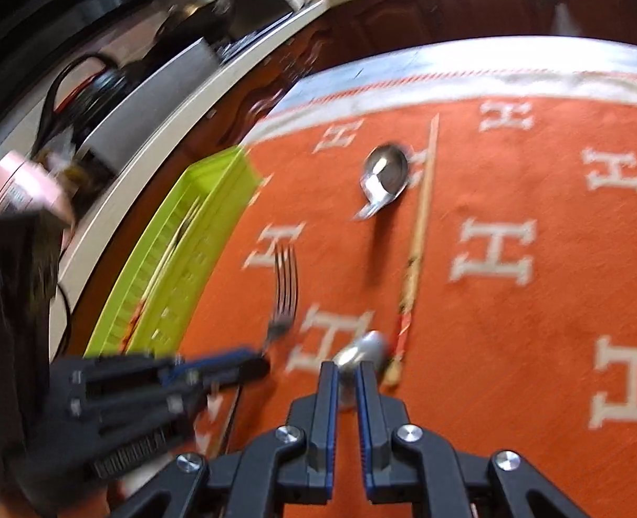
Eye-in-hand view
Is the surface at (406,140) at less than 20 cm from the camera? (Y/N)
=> N.
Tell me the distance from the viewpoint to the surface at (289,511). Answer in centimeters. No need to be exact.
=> 13 cm.
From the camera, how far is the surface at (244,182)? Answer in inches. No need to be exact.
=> 13 in.
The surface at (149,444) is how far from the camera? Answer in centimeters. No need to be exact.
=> 9 cm.
